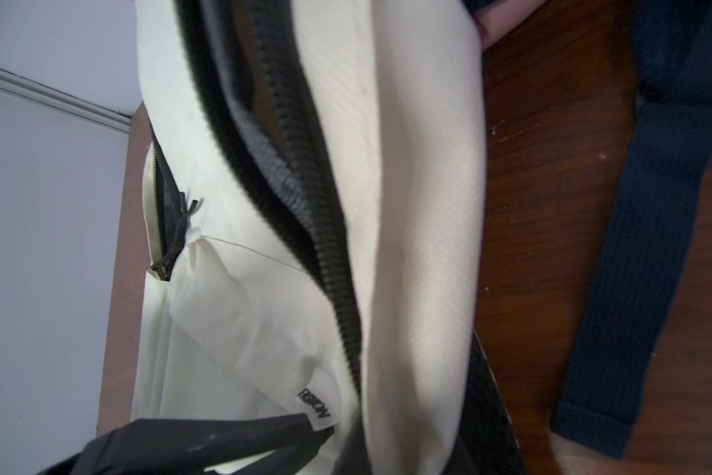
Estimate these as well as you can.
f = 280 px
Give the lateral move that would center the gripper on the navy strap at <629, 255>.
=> 9.5 centimetres right.
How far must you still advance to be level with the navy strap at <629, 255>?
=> 3.4 centimetres.
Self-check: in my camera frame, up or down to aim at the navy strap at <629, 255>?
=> Up.
